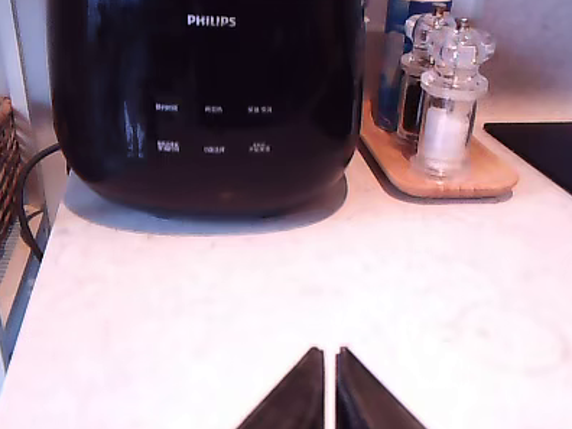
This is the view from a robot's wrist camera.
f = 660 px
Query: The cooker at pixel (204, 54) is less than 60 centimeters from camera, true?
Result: yes
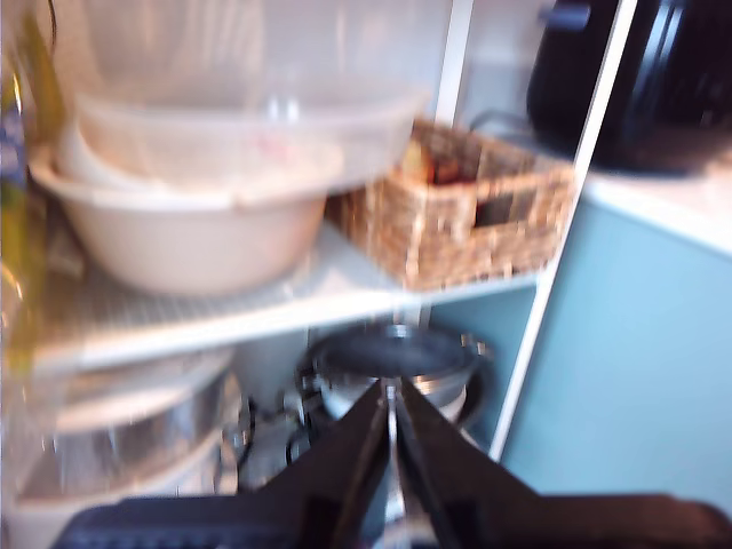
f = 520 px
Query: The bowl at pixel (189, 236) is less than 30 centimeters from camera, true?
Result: no
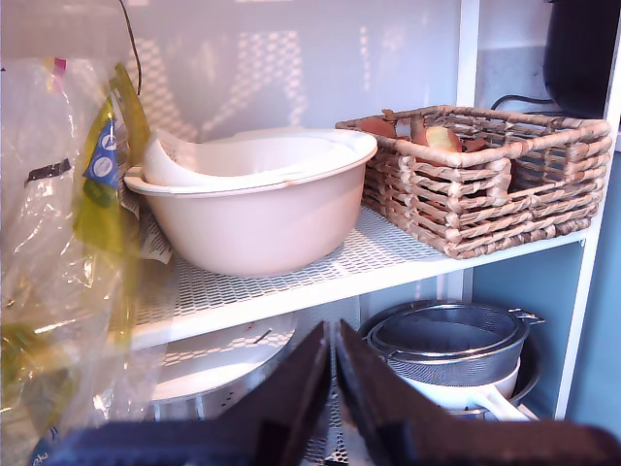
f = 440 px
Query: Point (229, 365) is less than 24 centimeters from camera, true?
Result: no
